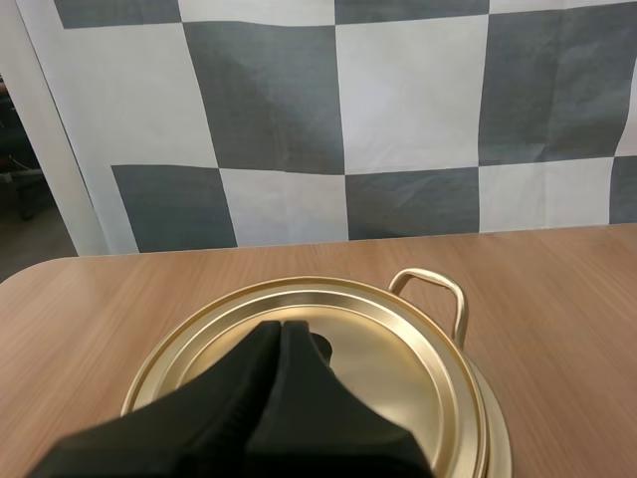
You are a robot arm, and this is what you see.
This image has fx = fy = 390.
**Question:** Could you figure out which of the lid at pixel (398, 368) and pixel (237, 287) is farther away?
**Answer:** Pixel (237, 287).

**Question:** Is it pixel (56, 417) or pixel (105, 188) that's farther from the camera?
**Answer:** My answer is pixel (105, 188).

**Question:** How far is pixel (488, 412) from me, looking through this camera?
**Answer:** The camera is 18.2 centimetres from pixel (488, 412).

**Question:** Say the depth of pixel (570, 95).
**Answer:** Approximately 41.7 centimetres.

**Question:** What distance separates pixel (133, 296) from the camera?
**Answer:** The camera is 39.9 centimetres from pixel (133, 296).

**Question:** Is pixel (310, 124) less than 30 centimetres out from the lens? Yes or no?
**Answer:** no

